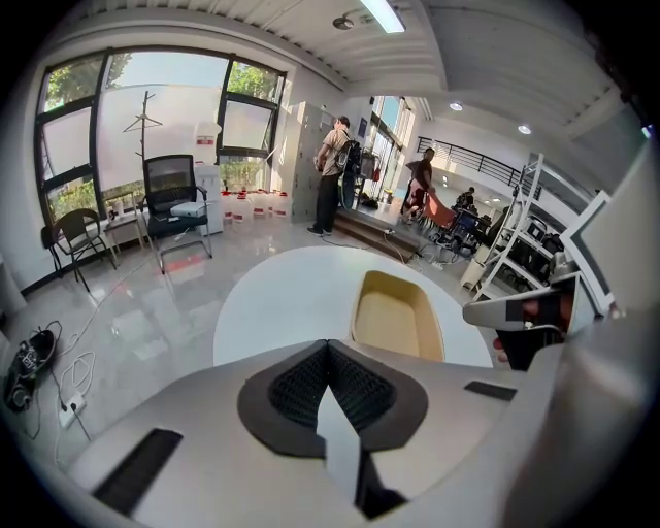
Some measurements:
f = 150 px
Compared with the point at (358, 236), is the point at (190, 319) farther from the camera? Nope.
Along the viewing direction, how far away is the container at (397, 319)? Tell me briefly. The container at (397, 319) sits 0.22 m from the camera.
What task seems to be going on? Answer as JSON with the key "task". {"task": "holding a gripper over a round table with an empty tray on it"}
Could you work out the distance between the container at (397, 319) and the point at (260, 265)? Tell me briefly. The Euclidean distance from the container at (397, 319) to the point at (260, 265) measures 0.27 m.
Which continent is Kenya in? Kenya is in Africa.
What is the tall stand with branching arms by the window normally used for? Hanging coats and hats
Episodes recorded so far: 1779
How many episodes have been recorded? So far, 1779 episodes have been recorded.
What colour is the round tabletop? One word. White
